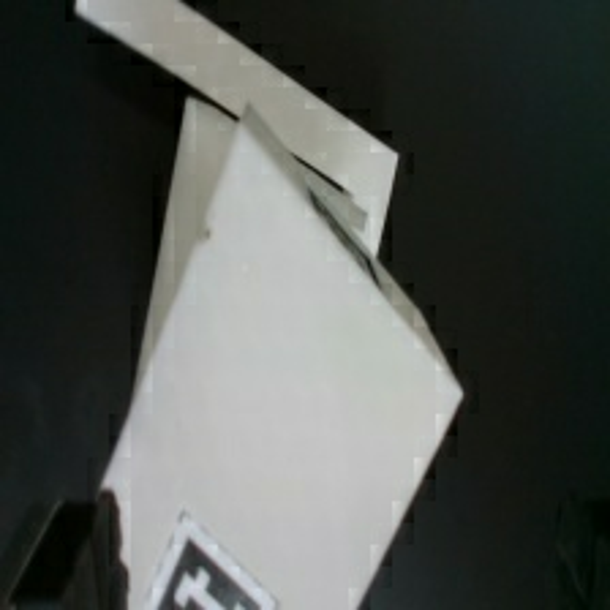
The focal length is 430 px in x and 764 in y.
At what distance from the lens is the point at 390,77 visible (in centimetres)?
26.3

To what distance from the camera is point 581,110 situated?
0.922 ft

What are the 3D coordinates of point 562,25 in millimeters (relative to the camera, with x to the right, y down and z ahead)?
(160, -98, 272)

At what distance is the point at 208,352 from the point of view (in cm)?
8.8

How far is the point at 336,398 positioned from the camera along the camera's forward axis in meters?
0.092

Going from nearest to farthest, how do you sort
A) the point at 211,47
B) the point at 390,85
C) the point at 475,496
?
1. the point at 211,47
2. the point at 390,85
3. the point at 475,496

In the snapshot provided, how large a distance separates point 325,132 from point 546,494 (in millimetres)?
226

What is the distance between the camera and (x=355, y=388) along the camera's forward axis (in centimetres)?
9.2

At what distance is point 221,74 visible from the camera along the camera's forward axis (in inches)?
8.76

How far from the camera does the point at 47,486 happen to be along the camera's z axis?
0.872 feet

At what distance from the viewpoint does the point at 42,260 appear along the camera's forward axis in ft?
0.818

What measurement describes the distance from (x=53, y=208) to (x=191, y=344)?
0.670ft

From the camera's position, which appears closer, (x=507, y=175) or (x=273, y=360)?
(x=273, y=360)

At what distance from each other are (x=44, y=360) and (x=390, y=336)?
24.1 cm

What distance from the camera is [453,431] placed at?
30.0 centimetres

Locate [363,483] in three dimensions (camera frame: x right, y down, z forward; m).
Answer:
(0.012, 0.023, 0.096)

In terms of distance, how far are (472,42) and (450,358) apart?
0.377ft

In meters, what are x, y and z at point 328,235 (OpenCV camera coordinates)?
(0.004, -0.007, 0.086)

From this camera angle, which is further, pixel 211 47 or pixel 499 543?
pixel 499 543

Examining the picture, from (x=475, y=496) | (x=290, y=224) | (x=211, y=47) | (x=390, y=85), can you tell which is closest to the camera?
(x=290, y=224)

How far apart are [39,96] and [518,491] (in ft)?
1.119

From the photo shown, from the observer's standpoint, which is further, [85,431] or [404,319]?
[85,431]
